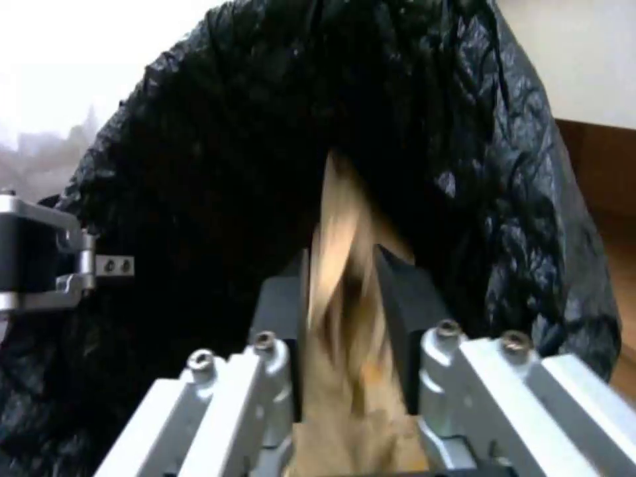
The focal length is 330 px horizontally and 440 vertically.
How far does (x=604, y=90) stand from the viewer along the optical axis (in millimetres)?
388

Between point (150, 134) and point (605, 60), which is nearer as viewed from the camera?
point (150, 134)

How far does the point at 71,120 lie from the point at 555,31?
625mm

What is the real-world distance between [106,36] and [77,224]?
0.288 meters

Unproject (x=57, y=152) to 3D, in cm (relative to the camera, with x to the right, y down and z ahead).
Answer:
(-32.8, -7.8, 40.7)

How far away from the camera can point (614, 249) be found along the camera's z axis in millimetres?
577

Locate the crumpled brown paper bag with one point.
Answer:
[344,264]

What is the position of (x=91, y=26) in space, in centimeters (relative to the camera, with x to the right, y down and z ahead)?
(-27.1, -18.7, 38.8)

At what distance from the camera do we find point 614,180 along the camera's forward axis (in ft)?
2.165

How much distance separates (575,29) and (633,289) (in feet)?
1.039

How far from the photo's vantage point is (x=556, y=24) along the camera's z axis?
0.423m

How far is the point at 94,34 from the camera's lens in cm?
39.0

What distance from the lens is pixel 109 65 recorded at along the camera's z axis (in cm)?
39.9

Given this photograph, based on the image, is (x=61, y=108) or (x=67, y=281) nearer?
(x=67, y=281)

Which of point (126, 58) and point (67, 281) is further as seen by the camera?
point (126, 58)

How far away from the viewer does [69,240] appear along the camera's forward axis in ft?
0.626

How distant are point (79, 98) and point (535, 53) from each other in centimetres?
60.6

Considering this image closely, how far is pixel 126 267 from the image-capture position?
0.745 feet
